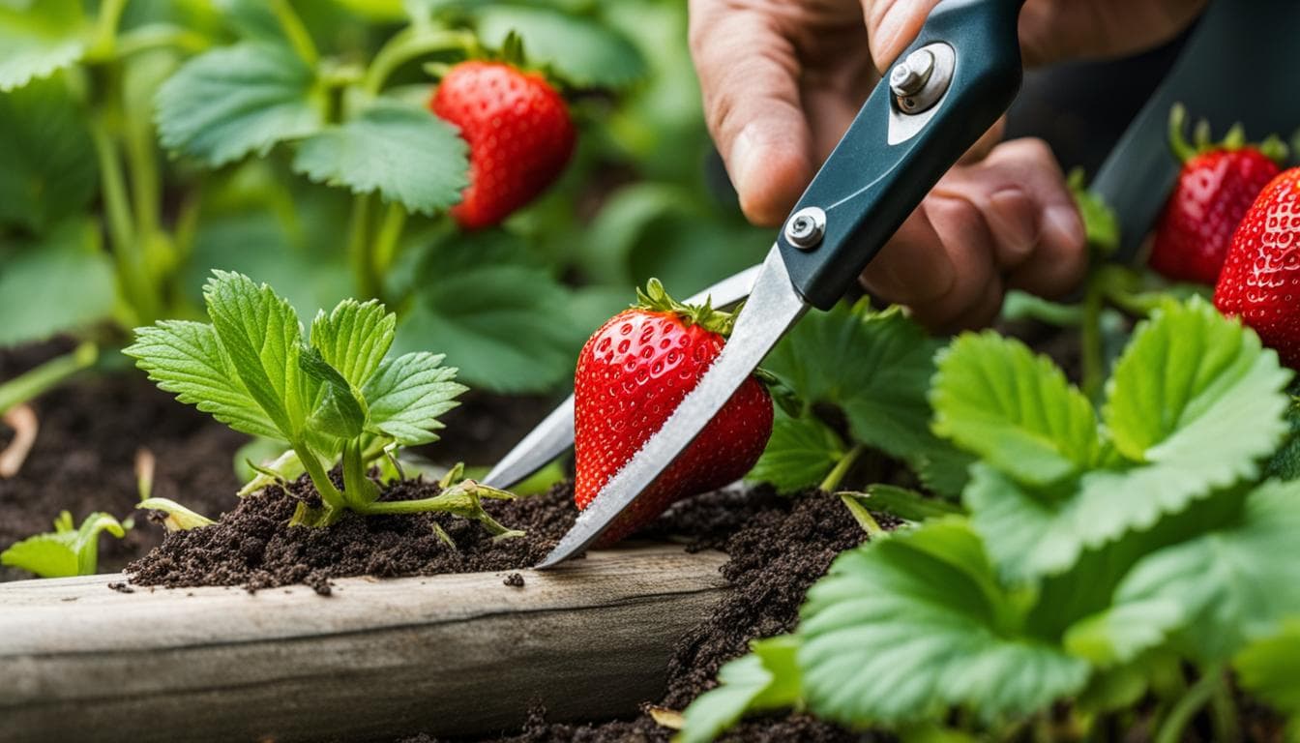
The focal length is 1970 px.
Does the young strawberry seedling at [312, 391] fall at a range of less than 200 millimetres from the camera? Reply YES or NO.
NO
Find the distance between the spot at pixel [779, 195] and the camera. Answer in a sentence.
The spot at pixel [779, 195] sits about 389 millimetres away.
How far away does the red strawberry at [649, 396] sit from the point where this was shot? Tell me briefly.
Around 348 millimetres.
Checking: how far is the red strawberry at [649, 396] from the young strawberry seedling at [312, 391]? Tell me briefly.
59 millimetres or so.
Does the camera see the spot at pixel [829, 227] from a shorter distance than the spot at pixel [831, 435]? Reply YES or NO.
YES
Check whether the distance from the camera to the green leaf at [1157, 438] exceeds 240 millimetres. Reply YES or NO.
YES
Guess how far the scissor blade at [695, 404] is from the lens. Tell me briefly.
Roughly 335 millimetres from the viewpoint.
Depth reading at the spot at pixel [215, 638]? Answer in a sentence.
I'd say 314 millimetres.
